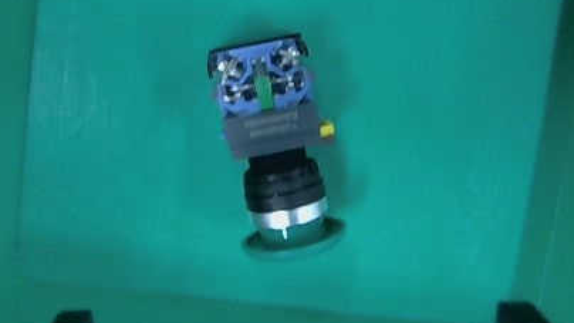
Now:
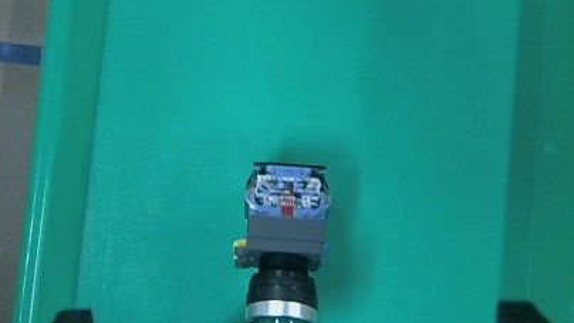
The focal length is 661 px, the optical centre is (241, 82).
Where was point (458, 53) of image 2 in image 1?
out of view
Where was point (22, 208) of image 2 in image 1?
out of view
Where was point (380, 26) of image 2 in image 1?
out of view
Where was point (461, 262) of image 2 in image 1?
out of view
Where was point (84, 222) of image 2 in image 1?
out of view
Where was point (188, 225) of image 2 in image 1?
out of view
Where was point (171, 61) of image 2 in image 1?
out of view
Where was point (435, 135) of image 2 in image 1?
out of view
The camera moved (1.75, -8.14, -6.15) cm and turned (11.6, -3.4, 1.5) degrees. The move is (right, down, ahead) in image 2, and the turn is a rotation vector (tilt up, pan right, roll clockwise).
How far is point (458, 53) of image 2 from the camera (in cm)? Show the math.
In image 1: out of view, so can't triangulate
Depth by eye ≈ 31.5 cm
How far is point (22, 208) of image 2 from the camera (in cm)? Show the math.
In image 1: out of view, so can't triangulate
Depth by eye ≈ 32.2 cm
